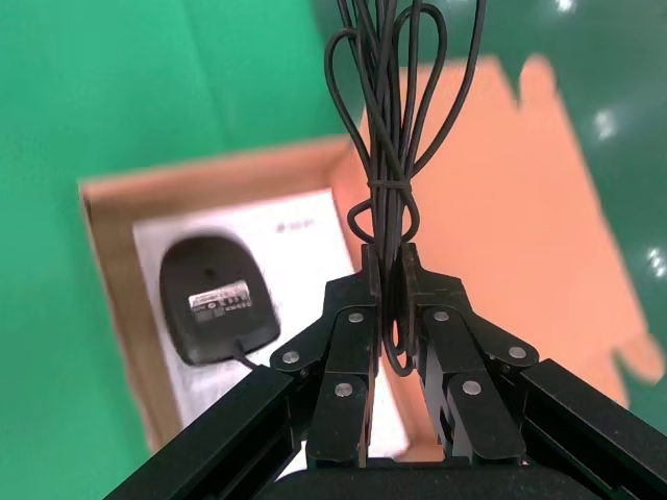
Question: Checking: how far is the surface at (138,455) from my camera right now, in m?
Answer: 0.275

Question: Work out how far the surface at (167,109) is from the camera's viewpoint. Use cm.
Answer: 33.3

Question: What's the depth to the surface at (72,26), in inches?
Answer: 12.5

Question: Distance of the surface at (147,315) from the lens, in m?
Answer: 0.291

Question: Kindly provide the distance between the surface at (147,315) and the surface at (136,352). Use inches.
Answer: 0.9

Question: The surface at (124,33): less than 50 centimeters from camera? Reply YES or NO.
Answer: YES

